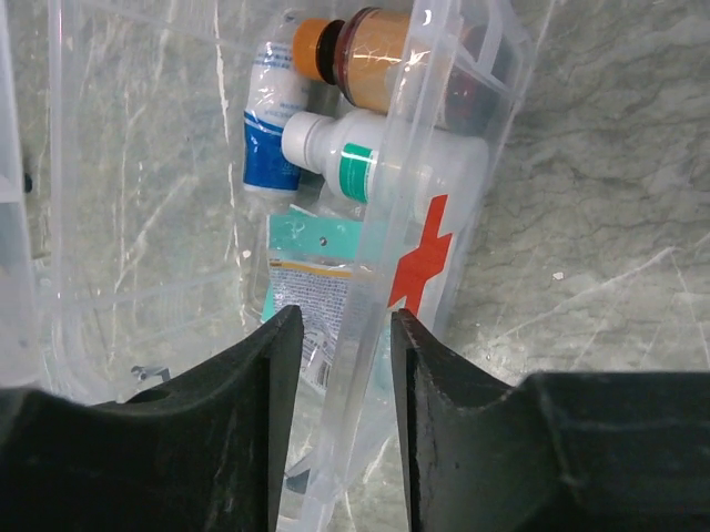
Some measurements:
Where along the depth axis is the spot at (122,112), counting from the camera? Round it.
roughly 14 inches
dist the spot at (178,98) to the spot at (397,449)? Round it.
roughly 11 inches
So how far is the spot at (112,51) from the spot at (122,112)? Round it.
roughly 2 inches
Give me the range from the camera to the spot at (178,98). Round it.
roughly 12 inches
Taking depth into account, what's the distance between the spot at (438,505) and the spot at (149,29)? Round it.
roughly 15 inches
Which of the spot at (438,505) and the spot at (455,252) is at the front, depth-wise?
the spot at (438,505)
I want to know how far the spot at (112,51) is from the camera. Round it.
roughly 14 inches
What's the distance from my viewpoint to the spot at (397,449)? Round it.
roughly 11 inches
